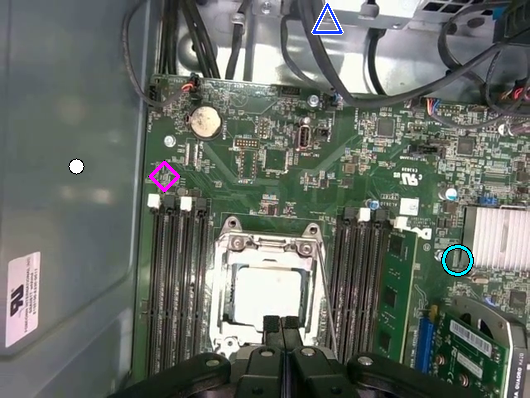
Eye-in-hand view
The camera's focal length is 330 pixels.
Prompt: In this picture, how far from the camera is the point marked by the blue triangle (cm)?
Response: 14.9

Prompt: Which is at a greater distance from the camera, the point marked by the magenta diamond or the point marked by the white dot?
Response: point marked by the magenta diamond

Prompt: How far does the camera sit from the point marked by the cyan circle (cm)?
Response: 23.2

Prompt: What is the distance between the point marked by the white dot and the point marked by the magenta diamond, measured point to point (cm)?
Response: 8.2

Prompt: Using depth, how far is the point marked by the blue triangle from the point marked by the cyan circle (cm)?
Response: 18.6

